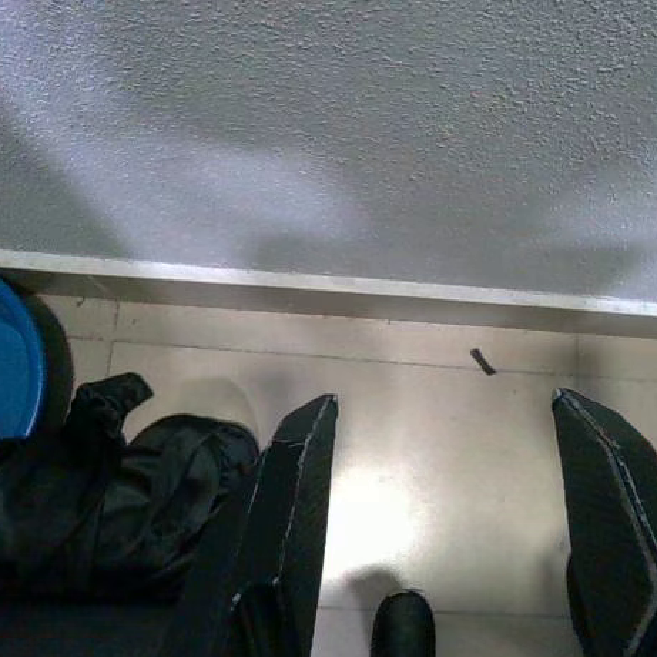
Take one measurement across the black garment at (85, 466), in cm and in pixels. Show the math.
Actual size ≈ 22.6 cm
Edge pixels: (85, 385), (85, 597)
Apparent size = 597 − 385 = 212 px
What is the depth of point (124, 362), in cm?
70.8
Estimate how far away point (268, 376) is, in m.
0.716
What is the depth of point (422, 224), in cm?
48.5
